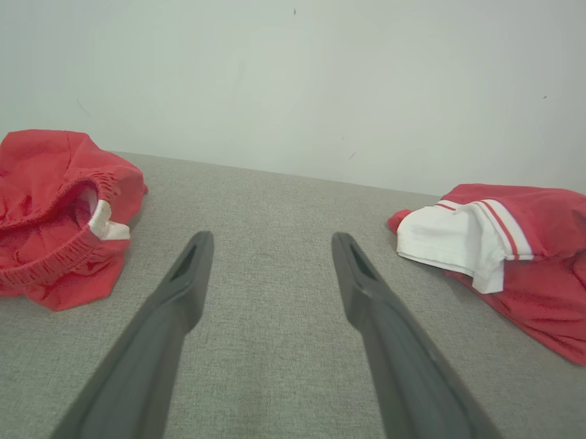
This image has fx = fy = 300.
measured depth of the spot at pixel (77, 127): 59.3 cm
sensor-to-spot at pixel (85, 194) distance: 21.9 cm
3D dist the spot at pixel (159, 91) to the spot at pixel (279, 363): 59.0 cm
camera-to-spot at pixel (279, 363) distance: 20.1 cm
